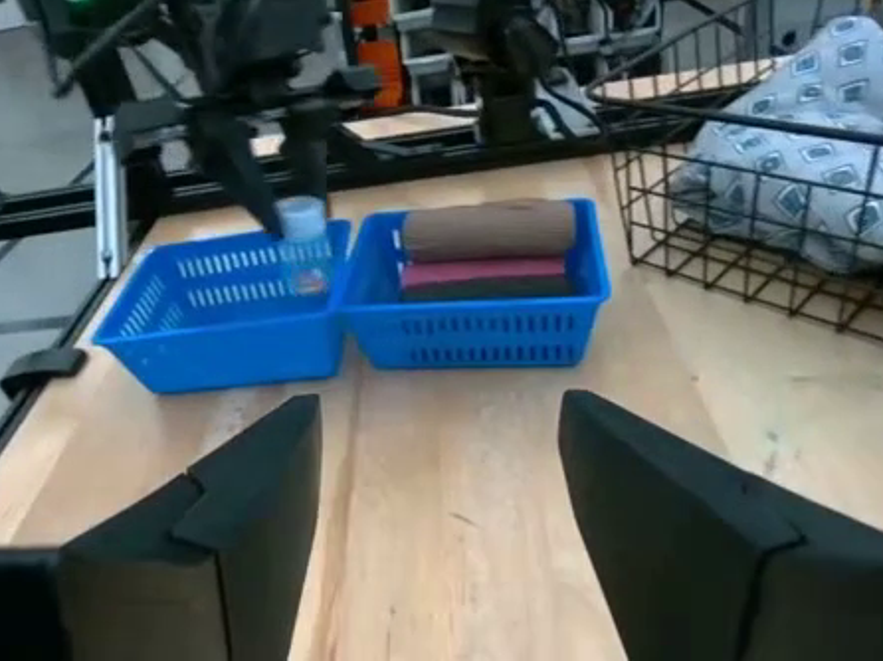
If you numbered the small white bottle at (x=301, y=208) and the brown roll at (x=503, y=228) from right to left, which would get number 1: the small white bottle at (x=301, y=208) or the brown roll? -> the brown roll
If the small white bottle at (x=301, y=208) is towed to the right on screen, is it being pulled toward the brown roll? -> yes
